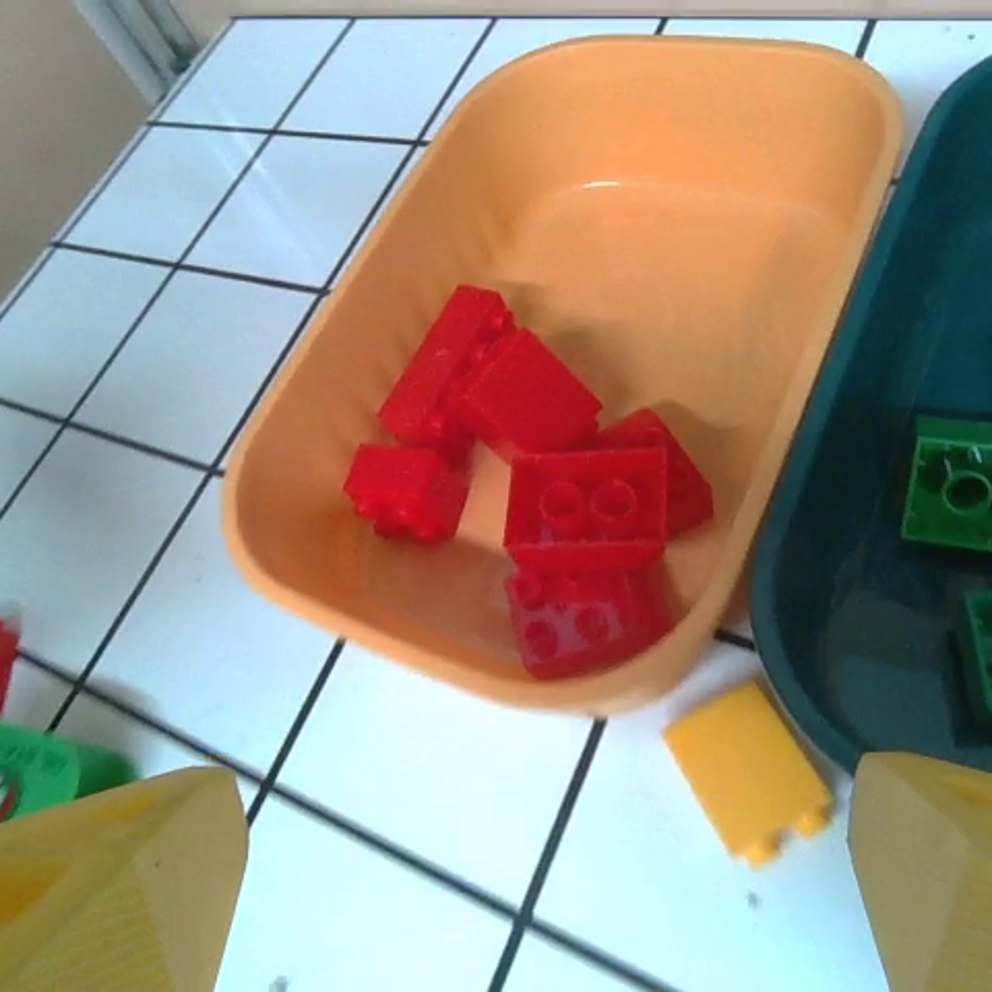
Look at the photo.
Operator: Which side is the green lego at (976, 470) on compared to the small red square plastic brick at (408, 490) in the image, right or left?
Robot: Right.
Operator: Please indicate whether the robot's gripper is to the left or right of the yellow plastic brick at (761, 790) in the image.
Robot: Left.
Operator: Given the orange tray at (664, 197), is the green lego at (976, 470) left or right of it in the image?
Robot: Right.
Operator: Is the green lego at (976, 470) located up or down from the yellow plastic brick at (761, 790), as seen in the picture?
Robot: Up.
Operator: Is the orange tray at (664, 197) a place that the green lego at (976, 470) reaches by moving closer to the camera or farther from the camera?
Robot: Farther.
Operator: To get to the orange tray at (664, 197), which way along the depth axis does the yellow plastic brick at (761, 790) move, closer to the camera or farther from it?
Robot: Farther.
